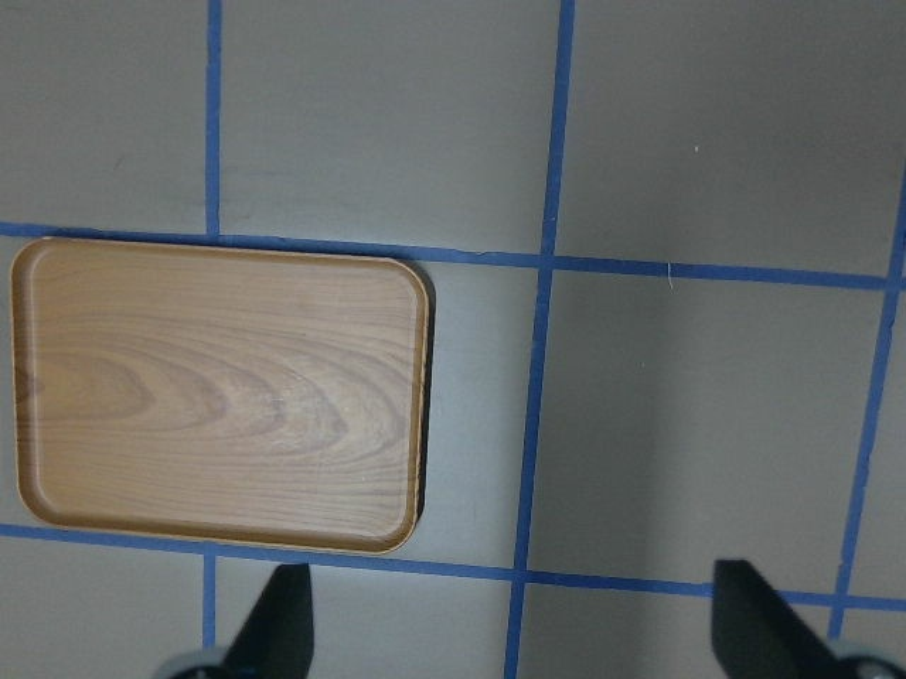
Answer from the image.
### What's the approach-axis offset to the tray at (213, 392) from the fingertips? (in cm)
33.5cm

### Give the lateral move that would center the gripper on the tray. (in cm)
Left by 19.7cm

